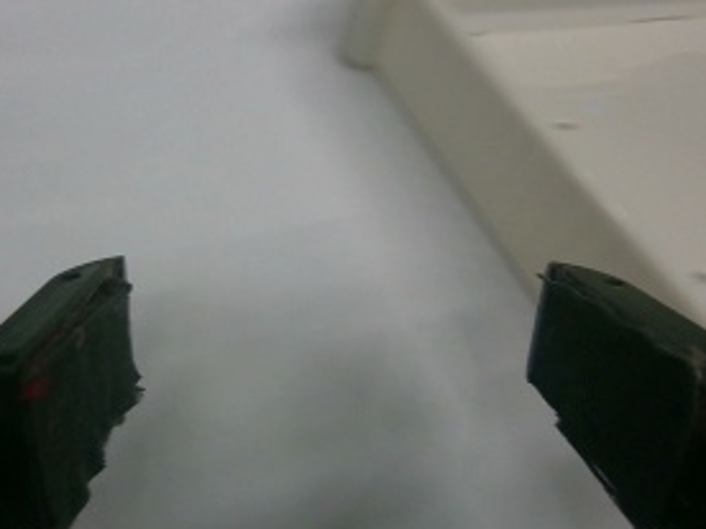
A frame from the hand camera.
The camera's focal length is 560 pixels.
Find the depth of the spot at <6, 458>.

59mm

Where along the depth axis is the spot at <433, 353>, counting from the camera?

158mm

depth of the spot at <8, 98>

169mm

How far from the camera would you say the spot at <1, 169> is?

153mm

